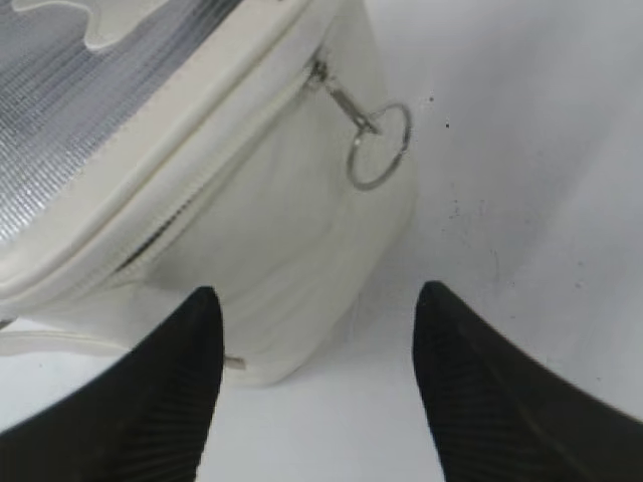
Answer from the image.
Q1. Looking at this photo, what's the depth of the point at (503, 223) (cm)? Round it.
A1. Approx. 18 centimetres.

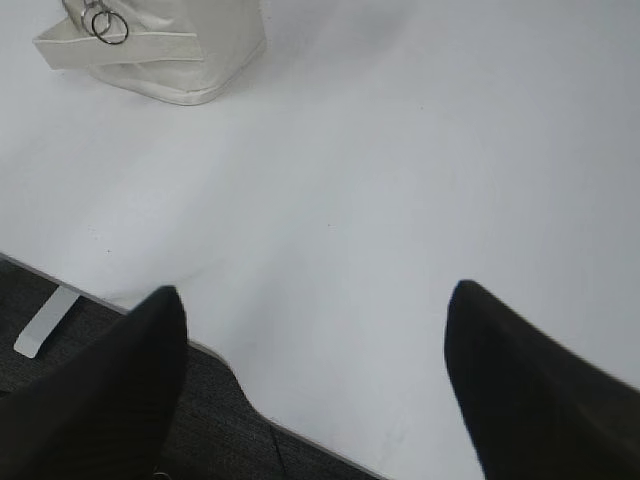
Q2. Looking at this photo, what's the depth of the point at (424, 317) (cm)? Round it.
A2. Approx. 34 centimetres.

